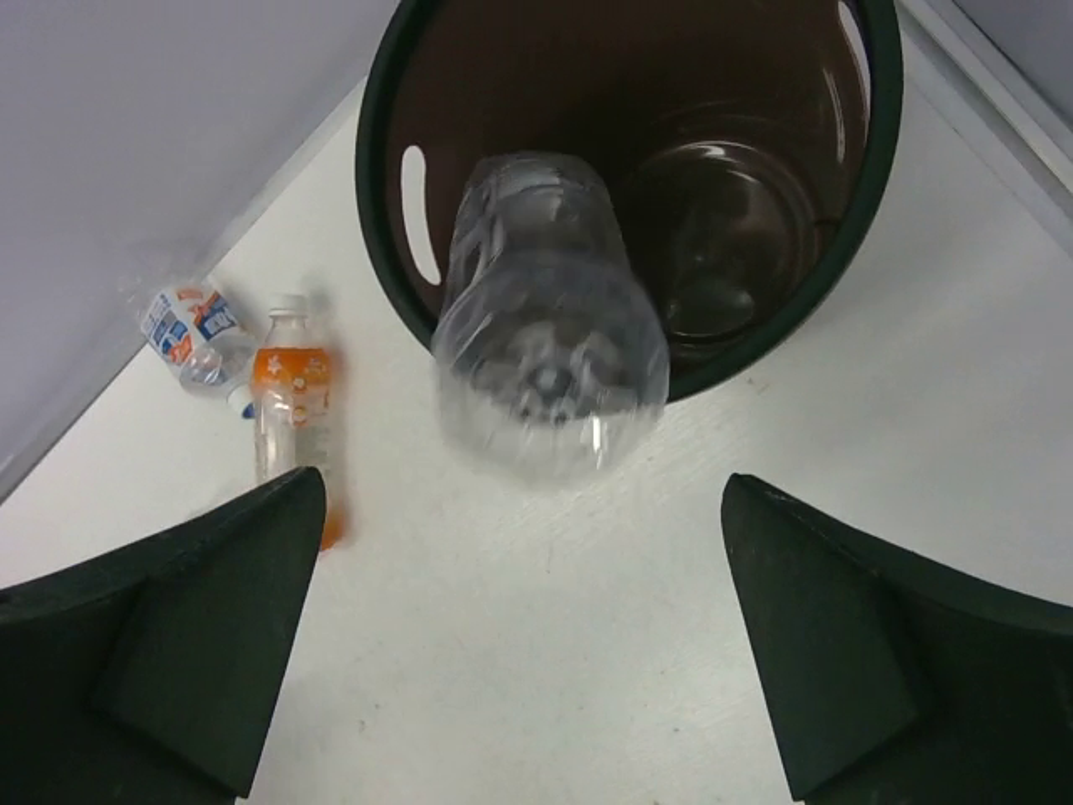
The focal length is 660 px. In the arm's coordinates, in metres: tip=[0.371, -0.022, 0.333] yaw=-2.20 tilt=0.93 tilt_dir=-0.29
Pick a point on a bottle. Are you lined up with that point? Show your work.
Bottle: pixel (292, 364)
Going straight down, the gripper lands at: (720, 422)
Gap right in the image: about -0.326 m
Gap up in the image: about 0.040 m
Image right, in the arm's axes = (cos(yaw), sin(yaw)) = (cos(-2.20), sin(-2.20)) = (-0.589, -0.808)
Image up, in the arm's axes = (-sin(yaw), cos(yaw)) = (0.808, -0.589)
Move = gap right * image right + gap up * image up = -0.326 * (-0.589, -0.808) + 0.040 * (0.808, -0.589) = (0.224, 0.240) m
Target = tip + move = (0.371, -0.022) + (0.224, 0.240) = (0.595, 0.218) m
Length of the move = sqrt(0.224^2 + 0.240^2) = 0.328 m
Lined up (within 0.02 m)? 0.328 >= 0.02, so no
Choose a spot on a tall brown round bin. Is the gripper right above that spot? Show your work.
Tall brown round bin: pixel (500, 79)
Going straight down, the gripper lands at: (720, 422)
Gap right in the image: about -0.071 m
Gap up in the image: about 0.160 m
Image right, in the arm's axes = (cos(yaw), sin(yaw)) = (cos(-2.20), sin(-2.20)) = (-0.589, -0.808)
Image up, in the arm's axes = (-sin(yaw), cos(yaw)) = (0.808, -0.589)
Move = gap right * image right + gap up * image up = -0.071 * (-0.589, -0.808) + 0.160 * (0.808, -0.589) = (0.171, -0.037) m
Target = tip + move = (0.371, -0.022) + (0.171, -0.037) = (0.542, -0.059) m
Length of the move = sqrt(0.171^2 + (-0.037)^2) = 0.175 m
Lined up (within 0.02 m)? 0.175 >= 0.02, so no
